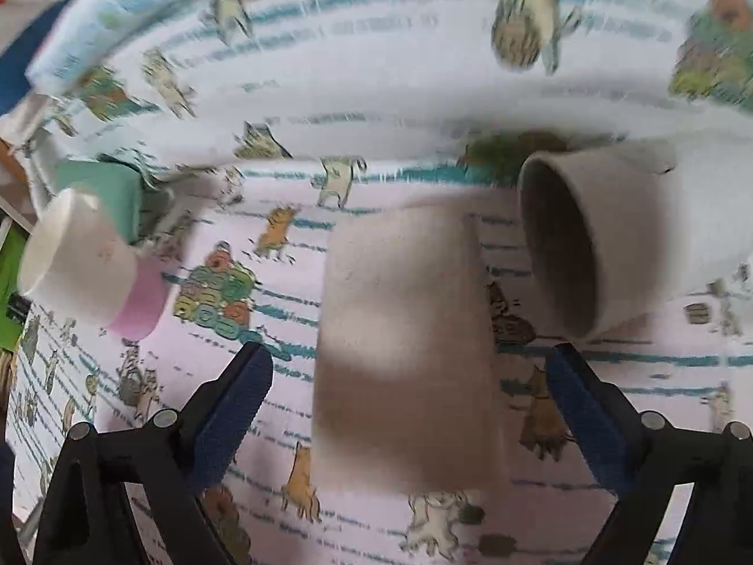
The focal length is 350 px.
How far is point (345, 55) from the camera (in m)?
0.13
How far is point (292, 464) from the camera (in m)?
0.15
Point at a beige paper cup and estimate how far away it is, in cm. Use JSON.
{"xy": [403, 347], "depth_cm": 10.5}
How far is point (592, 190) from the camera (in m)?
0.10
